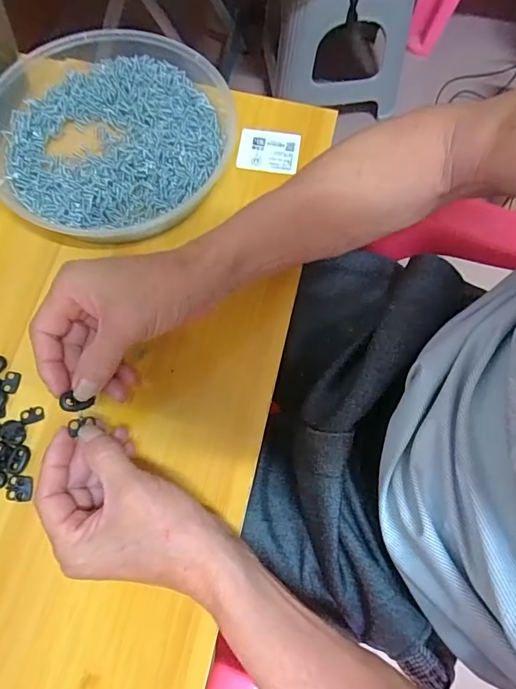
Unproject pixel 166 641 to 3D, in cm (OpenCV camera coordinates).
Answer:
(-6.5, 21.1, 30.2)

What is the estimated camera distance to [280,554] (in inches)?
14.95

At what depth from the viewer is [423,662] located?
0.345 metres

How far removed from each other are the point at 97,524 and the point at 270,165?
1.162 ft

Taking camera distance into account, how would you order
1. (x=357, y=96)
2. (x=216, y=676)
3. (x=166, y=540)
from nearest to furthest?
(x=166, y=540), (x=216, y=676), (x=357, y=96)

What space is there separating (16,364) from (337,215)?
285 mm

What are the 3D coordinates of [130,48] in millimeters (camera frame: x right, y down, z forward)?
(-127, -295, 449)

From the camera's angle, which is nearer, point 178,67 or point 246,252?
point 246,252

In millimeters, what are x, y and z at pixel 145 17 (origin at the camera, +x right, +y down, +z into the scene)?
(-227, -655, 907)

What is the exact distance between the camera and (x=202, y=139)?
1.425 feet

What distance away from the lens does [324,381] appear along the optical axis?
40.6 centimetres

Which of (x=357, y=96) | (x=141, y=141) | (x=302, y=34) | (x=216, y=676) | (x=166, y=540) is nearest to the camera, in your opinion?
(x=166, y=540)

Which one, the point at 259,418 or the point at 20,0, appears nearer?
the point at 259,418

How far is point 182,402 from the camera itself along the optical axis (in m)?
0.354

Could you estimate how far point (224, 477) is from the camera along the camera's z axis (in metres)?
0.336

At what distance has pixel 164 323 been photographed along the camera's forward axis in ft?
0.941

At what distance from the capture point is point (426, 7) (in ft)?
3.559

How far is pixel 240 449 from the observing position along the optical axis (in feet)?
1.130

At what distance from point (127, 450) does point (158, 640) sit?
0.136 meters

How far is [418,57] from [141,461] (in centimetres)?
134.3

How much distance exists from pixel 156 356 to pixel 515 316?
273 mm

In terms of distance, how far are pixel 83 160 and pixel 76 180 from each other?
0.030m

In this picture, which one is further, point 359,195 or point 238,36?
point 238,36
